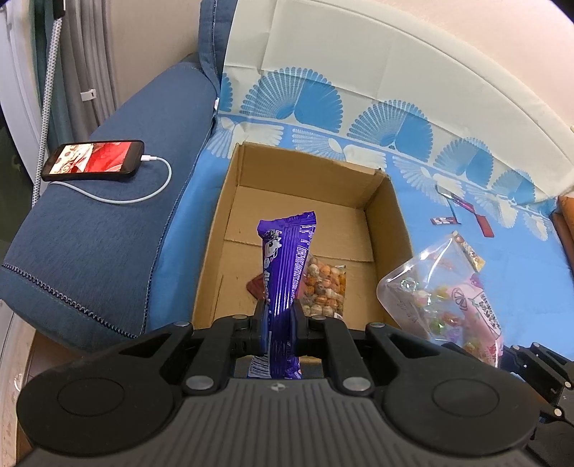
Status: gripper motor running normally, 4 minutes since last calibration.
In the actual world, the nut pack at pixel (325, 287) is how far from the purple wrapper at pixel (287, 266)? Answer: Around 24.7 cm.
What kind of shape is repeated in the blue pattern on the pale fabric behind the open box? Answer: Fans
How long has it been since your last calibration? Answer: It has been 4 minutes since my last calibration.
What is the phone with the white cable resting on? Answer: Dark blue padded furniture
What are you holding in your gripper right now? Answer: I'm holding a shiny purple wrapper with white lettering between my black fingers.
